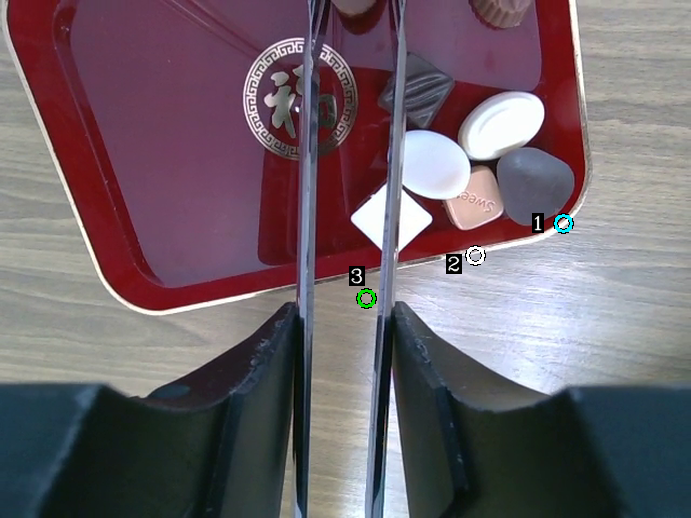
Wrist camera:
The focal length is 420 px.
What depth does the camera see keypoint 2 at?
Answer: 0.216 m
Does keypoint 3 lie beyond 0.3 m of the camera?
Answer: no
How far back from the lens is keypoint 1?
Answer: 0.187 m
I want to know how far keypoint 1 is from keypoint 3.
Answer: 0.102 m
